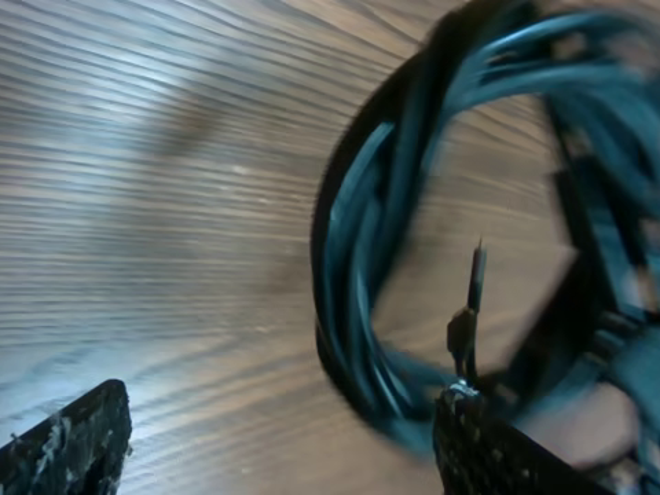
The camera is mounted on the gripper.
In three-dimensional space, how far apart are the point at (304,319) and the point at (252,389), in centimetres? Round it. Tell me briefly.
Somewhere around 5 cm.

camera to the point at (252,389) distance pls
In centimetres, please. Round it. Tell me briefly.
About 23 cm from the camera.

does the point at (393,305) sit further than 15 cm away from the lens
Yep.

